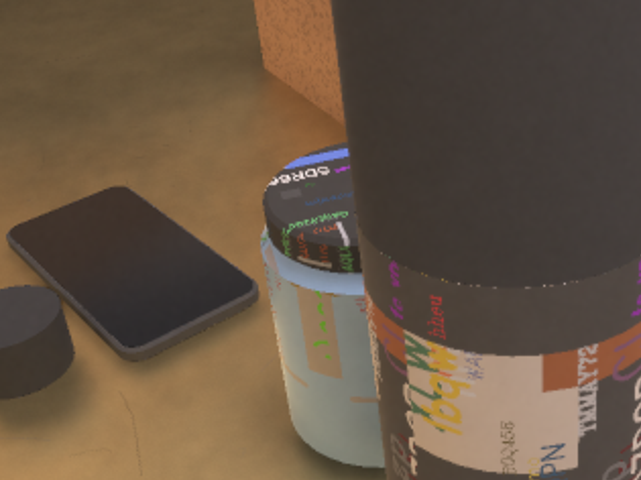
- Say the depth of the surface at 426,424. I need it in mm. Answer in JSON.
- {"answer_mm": 281}
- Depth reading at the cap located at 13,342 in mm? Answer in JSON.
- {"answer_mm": 469}
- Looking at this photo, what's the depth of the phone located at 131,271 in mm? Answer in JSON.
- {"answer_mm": 544}
